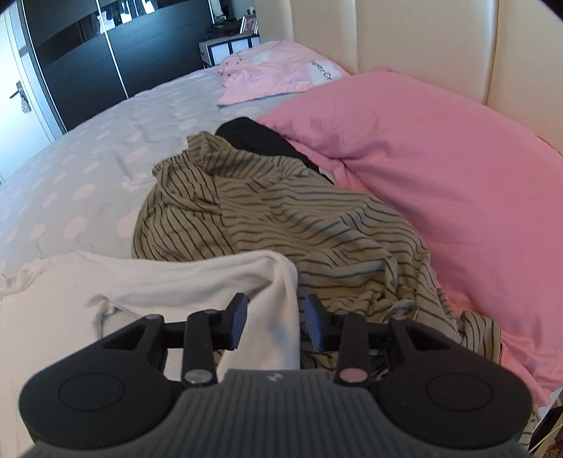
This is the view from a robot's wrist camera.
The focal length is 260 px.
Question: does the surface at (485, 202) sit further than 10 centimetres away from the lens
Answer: Yes.

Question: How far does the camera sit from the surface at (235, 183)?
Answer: About 35.7 centimetres.

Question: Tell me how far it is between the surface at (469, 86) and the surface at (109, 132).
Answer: About 117.2 centimetres.

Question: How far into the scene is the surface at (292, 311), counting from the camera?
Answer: About 18.9 centimetres.

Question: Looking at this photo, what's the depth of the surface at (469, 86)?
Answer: About 39.5 centimetres.

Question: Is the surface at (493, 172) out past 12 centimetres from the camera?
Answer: Yes.

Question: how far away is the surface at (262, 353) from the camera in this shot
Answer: About 19.5 centimetres.

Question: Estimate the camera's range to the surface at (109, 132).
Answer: About 82.8 centimetres.

